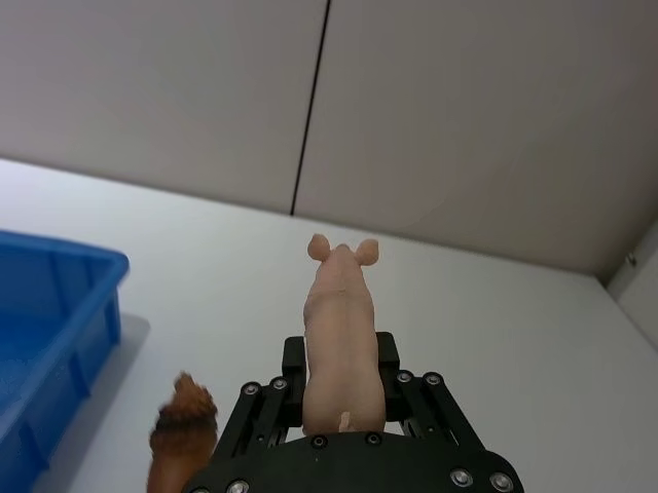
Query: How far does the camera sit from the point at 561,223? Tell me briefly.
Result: 493 millimetres, roughly.
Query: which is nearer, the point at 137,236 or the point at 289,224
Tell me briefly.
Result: Closer: the point at 137,236
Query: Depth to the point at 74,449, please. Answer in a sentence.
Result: Its depth is about 242 millimetres.
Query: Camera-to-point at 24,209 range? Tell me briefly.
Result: 422 millimetres or so.
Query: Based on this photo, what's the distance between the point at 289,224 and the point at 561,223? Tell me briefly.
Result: Best guess: 333 millimetres.
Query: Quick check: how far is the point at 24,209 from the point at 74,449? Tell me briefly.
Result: Straight line: 294 millimetres.
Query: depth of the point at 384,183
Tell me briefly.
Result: About 483 millimetres.
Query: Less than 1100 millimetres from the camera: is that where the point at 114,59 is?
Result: Yes.
